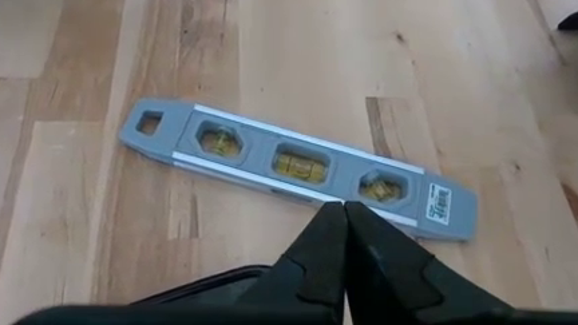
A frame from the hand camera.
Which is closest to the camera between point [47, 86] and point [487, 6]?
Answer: Point [47, 86]
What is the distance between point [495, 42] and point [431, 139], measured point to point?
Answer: Roughly 120 millimetres
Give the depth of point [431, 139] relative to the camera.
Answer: Roughly 301 millimetres
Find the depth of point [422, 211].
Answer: Roughly 262 millimetres
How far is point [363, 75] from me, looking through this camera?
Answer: Roughly 321 millimetres
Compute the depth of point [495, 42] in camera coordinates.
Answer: Roughly 349 millimetres
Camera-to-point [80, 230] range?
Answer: Roughly 253 millimetres
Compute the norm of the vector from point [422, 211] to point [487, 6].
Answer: Roughly 219 millimetres
